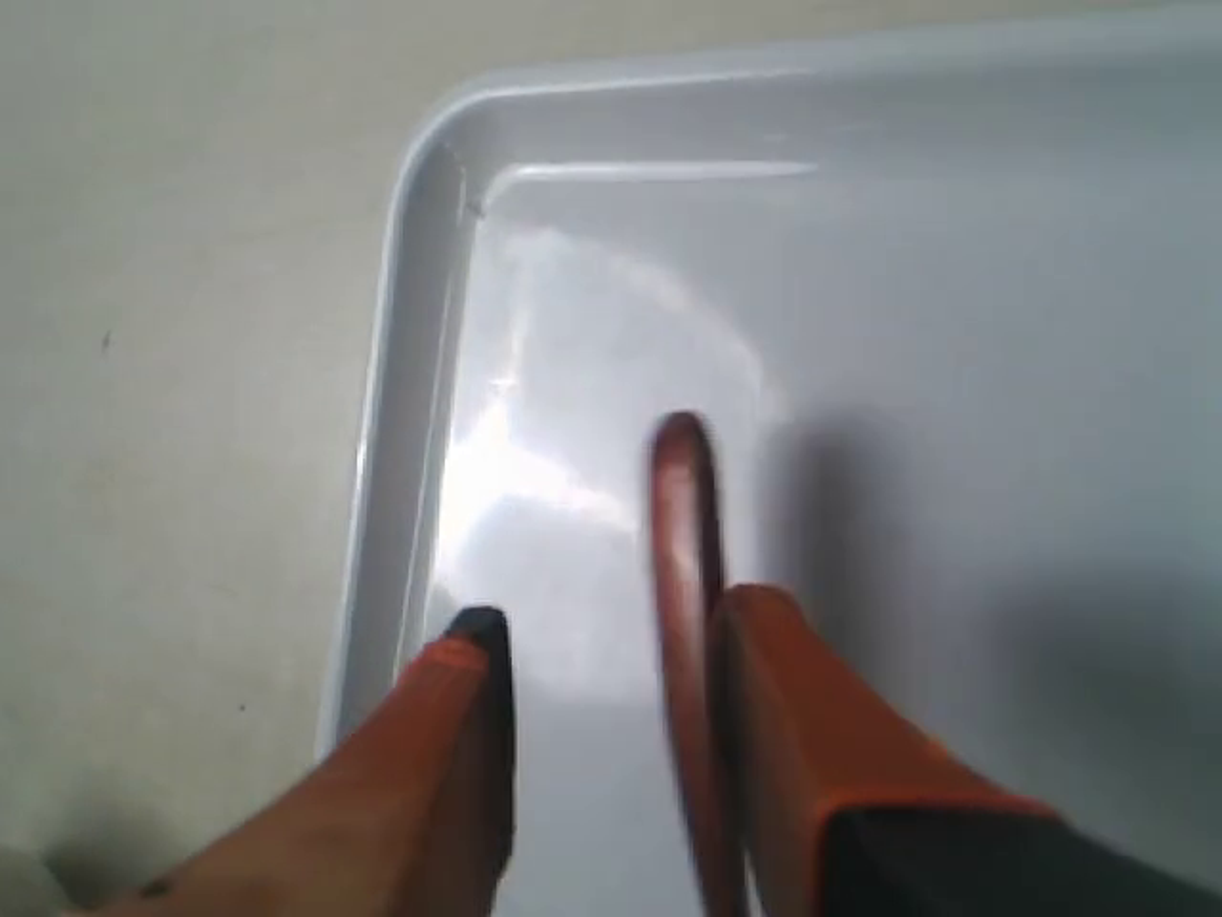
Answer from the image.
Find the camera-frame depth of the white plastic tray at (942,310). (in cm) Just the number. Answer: 14.4
